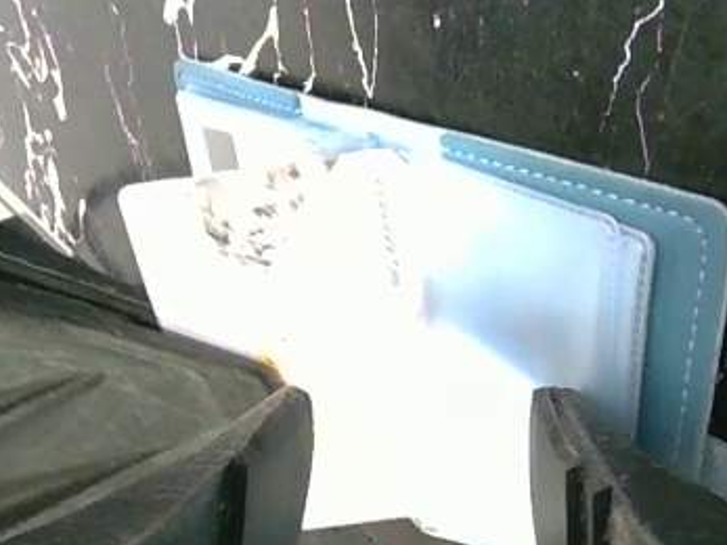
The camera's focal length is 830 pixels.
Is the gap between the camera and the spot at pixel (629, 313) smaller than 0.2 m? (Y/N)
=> Y.
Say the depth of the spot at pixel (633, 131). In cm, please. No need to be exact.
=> Approx. 12 cm.
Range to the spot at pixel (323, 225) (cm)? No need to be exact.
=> Approx. 16 cm.
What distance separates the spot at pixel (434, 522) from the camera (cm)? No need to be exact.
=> Approx. 19 cm.
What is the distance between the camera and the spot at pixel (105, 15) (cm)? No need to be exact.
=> Approx. 25 cm.
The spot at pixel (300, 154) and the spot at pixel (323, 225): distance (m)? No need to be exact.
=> Approx. 0.02 m.
